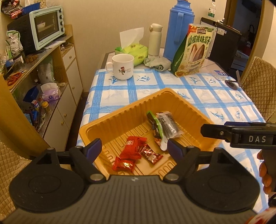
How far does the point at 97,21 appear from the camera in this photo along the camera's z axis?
0.924m

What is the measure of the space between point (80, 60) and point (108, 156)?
3.994 feet

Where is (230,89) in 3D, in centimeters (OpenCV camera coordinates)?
(49.7, -10.0, 52.1)

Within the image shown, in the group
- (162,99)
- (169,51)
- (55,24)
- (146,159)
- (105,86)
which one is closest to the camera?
(146,159)

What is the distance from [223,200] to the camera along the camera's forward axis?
0.114 ft

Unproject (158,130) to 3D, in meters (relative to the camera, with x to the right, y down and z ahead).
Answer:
(0.057, 0.052, 0.305)

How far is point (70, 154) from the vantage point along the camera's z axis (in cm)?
8.4

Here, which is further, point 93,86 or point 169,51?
point 169,51

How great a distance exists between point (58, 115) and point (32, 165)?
927 mm

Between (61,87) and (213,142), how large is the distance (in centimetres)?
107.2

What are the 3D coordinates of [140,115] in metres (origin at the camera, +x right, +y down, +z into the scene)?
(0.015, 0.016, 0.334)

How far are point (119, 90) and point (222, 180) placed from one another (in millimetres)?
432

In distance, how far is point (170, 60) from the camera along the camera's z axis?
611 mm

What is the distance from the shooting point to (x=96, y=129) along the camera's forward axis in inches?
10.69

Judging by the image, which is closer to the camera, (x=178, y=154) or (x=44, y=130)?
(x=178, y=154)

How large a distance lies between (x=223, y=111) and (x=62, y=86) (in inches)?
43.39

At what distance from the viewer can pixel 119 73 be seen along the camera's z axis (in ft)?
1.532

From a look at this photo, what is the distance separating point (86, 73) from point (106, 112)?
43.69 inches

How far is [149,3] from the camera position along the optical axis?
2.711 feet

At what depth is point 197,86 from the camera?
0.503m

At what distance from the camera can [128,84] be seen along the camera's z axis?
482mm

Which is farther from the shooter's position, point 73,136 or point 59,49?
point 73,136

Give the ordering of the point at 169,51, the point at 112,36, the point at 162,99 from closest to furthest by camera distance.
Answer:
the point at 162,99
the point at 169,51
the point at 112,36
